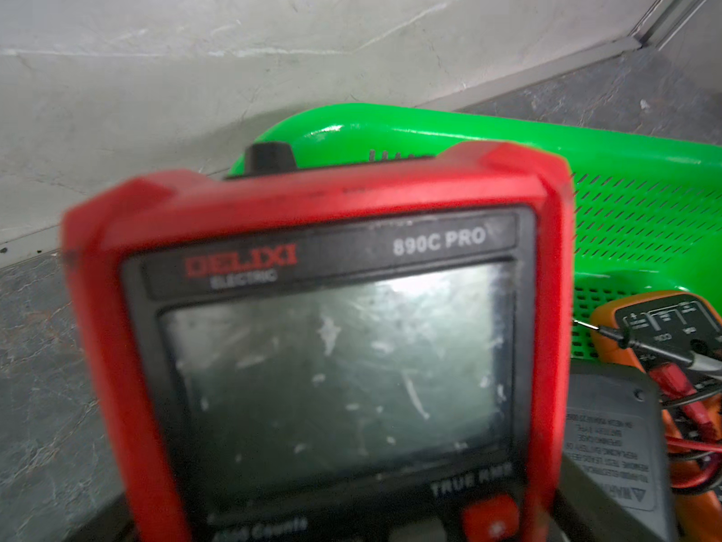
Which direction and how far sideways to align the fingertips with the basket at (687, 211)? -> 21.3 cm right
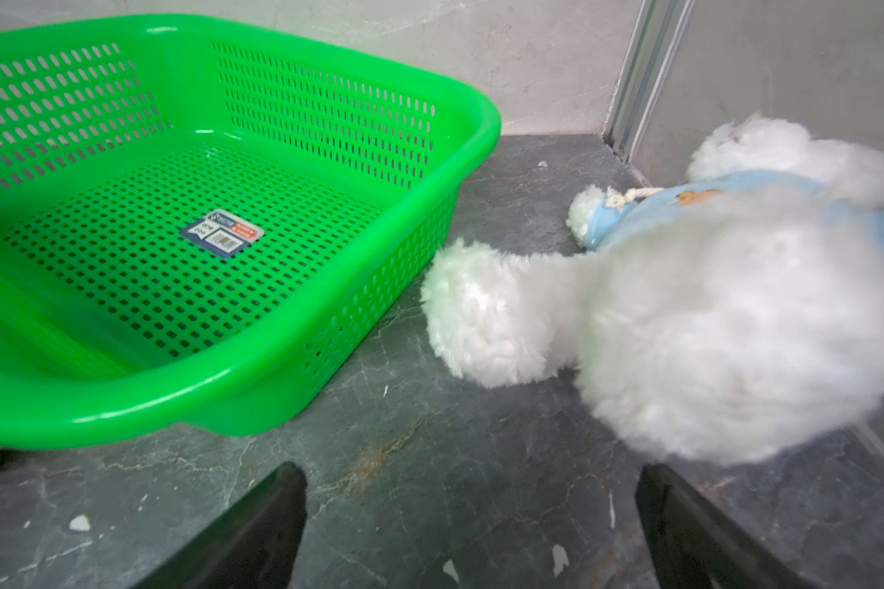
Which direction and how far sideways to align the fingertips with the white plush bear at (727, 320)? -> 5.4 cm right
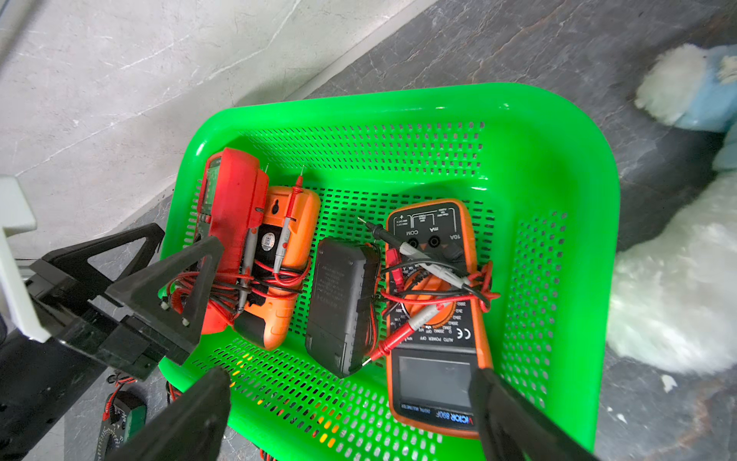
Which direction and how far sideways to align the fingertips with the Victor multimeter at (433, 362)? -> 6.0 cm right
